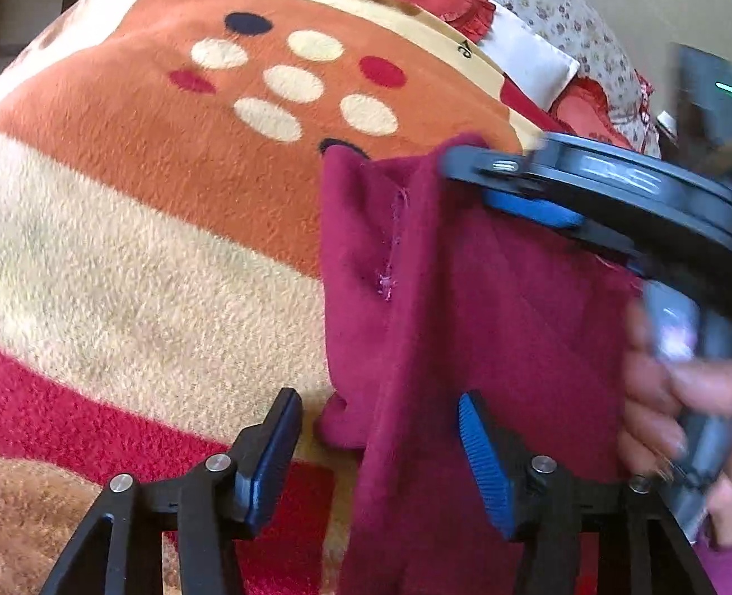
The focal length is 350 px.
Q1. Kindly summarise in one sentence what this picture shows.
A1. The picture shows a maroon cloth being handled with dark, blue-padded gripping tools on a colourful fleecy blanket.

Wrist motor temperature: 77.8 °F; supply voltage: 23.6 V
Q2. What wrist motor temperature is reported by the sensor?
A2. The reported wrist motor temperature is 77.8 °F.

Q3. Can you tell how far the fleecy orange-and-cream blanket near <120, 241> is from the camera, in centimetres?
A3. 10.7 cm

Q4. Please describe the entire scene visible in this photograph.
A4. A maroon piece of fabric lies on a fleecy blanket patterned in orange, cream and red, with dark gripper fingers visible at the lower edge. A hand holds a blurred dark device with blue parts on the right side. Pillows, including a white one and a floral one, appear in the background.

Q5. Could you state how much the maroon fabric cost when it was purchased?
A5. The photograph does not show the price of the maroon fabric, so I cannot tell.

